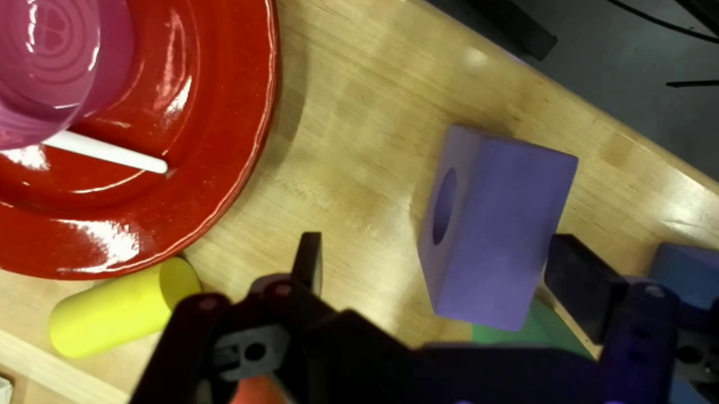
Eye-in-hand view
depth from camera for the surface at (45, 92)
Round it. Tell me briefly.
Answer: Approximately 23 centimetres.
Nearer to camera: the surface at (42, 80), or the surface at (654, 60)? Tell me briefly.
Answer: The nearer one is the surface at (42, 80).
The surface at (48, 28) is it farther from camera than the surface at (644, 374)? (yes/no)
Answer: Yes.
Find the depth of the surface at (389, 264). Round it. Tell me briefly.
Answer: Estimated at 25 centimetres.
